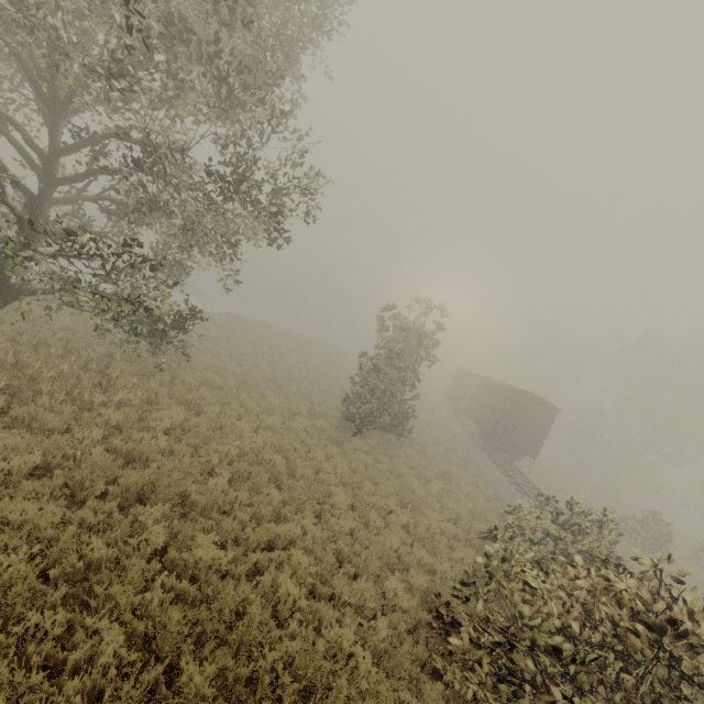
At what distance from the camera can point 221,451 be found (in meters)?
9.55

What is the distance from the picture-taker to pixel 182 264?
41.2 ft

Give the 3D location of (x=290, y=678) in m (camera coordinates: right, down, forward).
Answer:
(-0.87, 4.65, 5.02)

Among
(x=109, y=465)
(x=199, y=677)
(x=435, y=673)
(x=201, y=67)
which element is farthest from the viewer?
(x=109, y=465)

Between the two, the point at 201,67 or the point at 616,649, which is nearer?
the point at 616,649

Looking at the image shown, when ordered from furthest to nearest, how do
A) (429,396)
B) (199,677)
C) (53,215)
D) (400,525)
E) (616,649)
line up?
1. (53,215)
2. (429,396)
3. (400,525)
4. (616,649)
5. (199,677)

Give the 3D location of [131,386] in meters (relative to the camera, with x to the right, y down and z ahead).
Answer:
(-6.40, 1.01, 10.22)

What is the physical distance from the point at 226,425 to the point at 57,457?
16.5 feet

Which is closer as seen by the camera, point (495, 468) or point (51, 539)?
point (51, 539)

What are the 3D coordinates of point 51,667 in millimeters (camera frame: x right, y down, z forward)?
(-3459, 3623, 4047)

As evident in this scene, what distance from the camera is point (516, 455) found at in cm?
2364

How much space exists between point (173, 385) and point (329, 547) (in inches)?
306

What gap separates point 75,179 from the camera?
8.80m

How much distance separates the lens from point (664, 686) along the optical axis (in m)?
4.08

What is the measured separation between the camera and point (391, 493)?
12016mm

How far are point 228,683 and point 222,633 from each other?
3.00 ft

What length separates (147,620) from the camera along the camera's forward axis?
4.78 m

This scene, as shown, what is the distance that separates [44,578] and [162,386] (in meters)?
8.09

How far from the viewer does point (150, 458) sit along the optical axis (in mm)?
7805

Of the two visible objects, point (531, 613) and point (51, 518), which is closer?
point (531, 613)
